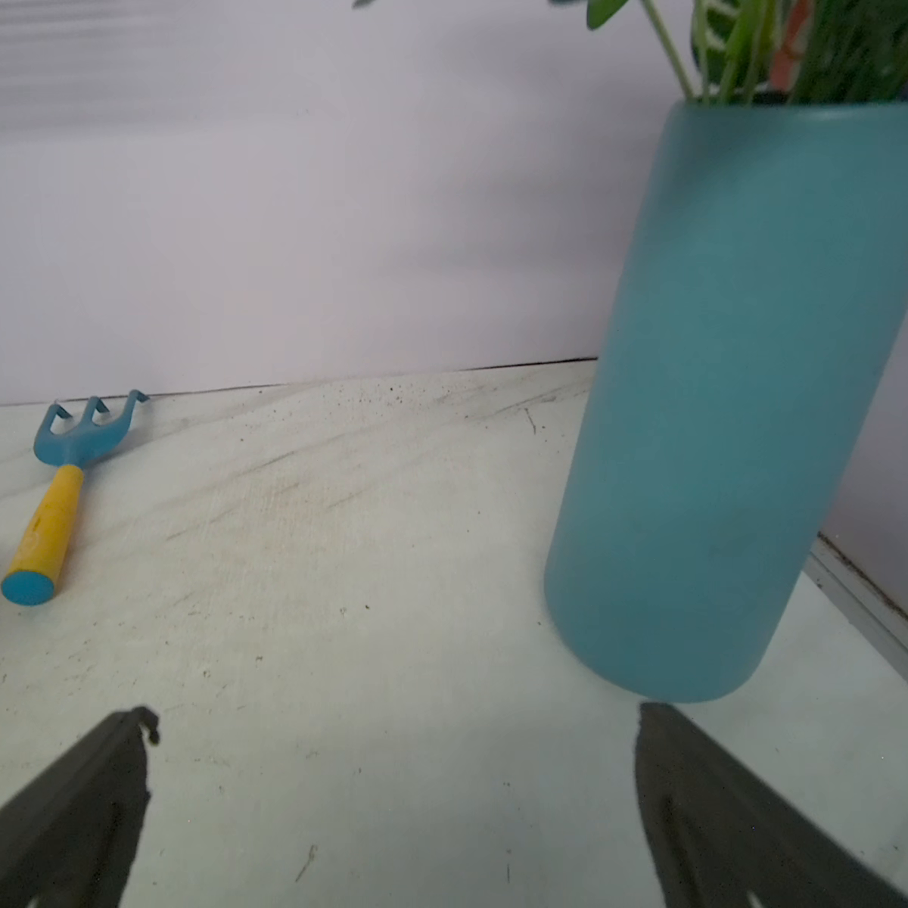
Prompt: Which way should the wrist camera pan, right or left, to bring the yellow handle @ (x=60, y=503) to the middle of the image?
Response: left

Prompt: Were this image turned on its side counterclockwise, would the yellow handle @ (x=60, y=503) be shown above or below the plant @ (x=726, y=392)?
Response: below

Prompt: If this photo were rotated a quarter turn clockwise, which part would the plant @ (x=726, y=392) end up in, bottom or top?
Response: bottom

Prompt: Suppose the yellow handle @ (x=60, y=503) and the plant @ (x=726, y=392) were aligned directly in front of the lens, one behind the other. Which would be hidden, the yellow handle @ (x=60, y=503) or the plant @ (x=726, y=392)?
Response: the yellow handle

